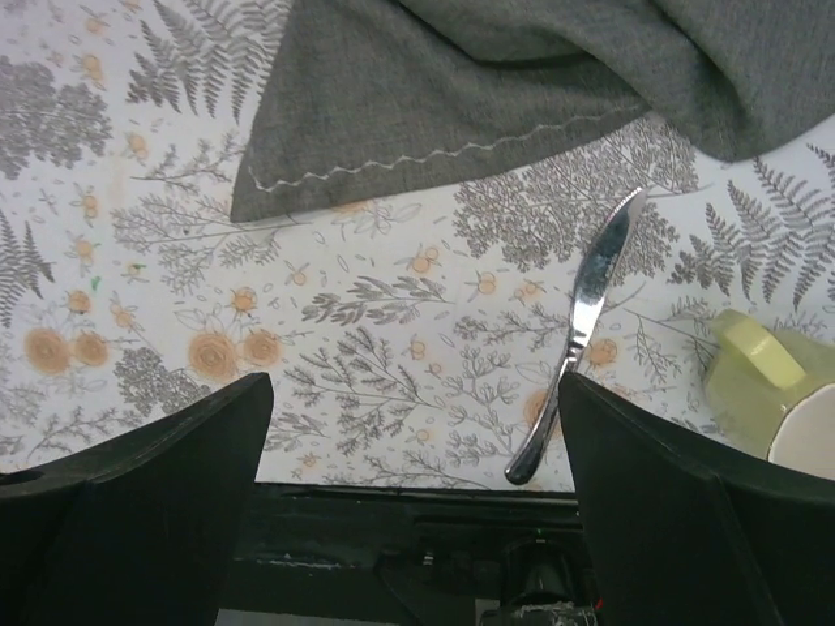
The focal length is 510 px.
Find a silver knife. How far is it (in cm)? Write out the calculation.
Pixel: (581, 333)
Edge pixels: (513, 484), (626, 196)
Apparent size = √((626 - 513)² + (484 - 196)²) = 309 px
Real size ≈ 22.1 cm
Depth = focal length × real size / apparent size = 510 × 22.1 / 309 = 36.5 cm
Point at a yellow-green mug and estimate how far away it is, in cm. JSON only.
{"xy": [783, 406], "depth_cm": 24.1}
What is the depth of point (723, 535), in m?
0.07
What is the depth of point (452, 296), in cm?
35.9
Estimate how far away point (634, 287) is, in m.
0.34
